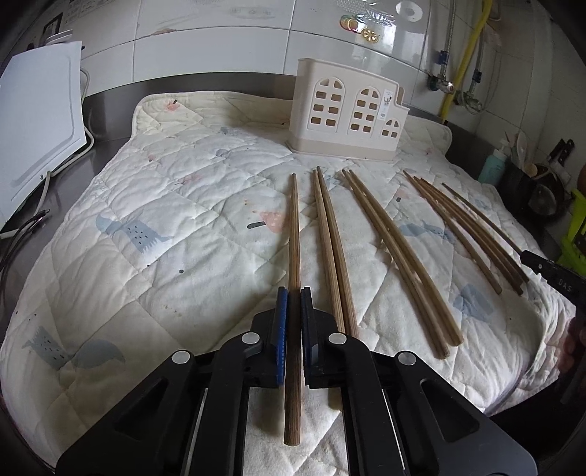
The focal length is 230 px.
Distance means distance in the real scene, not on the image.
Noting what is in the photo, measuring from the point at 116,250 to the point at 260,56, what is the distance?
1.432 ft

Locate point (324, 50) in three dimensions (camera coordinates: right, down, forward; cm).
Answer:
(6.1, -39.4, 35.5)

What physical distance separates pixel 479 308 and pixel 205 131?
458 millimetres

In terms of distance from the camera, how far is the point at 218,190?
0.210 meters

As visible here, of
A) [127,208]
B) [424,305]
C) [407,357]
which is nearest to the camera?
[407,357]

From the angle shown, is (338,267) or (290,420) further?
(338,267)

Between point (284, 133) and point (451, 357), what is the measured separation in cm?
40.8

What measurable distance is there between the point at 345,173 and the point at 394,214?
0.282 ft

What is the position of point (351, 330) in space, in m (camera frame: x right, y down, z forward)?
(0.031, 0.053, 0.117)

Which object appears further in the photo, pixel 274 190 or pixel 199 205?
pixel 274 190

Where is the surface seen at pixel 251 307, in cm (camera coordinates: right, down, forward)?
(-2.5, 4.1, 12.4)

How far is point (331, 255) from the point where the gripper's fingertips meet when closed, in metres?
0.045

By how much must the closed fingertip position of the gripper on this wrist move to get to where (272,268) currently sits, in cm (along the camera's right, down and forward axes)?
(-1.5, -1.4, 1.8)

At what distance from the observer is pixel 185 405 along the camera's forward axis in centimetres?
4.5

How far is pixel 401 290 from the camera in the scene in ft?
0.487

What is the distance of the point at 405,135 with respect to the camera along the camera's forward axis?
0.479 m

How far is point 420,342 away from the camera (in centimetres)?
11.6

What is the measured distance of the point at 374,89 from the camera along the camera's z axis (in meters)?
0.264

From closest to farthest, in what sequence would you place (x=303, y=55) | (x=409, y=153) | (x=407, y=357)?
(x=407, y=357)
(x=303, y=55)
(x=409, y=153)

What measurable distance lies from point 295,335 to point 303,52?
1.631 ft

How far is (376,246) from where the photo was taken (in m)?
0.181

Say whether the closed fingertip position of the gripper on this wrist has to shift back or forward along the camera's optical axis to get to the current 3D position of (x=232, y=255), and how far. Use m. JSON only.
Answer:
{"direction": "forward", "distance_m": 0.020}

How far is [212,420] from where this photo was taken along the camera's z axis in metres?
0.038

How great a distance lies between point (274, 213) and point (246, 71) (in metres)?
0.359

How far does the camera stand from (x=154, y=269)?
128mm

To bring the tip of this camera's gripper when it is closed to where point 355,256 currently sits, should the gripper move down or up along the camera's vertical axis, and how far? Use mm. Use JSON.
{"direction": "up", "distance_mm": 20}
